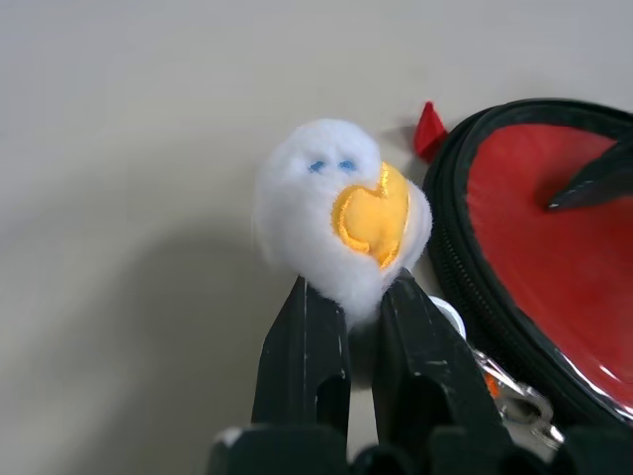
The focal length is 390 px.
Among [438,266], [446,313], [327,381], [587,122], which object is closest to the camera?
[327,381]

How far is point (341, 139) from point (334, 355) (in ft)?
0.151

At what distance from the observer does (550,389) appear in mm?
116

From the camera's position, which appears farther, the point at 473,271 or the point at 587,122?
the point at 587,122

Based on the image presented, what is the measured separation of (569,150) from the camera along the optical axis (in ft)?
0.615

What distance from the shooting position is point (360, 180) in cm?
7.9

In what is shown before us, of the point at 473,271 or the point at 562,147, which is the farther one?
the point at 562,147

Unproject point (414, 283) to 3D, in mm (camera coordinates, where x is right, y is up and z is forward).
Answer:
(20, -8, 78)

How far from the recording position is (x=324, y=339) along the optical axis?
0.064m

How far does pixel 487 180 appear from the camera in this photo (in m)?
0.162

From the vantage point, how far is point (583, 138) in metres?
0.195

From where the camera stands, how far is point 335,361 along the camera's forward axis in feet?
0.204

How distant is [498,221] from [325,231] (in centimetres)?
10.6

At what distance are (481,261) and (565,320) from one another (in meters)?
0.035

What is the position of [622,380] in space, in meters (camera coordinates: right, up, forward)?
(0.099, -0.044, 0.122)

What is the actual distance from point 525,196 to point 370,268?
123mm

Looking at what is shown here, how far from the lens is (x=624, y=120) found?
19.6cm

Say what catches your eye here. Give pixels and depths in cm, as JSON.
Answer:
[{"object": "white plush charm", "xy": [341, 214], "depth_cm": 7.4}]
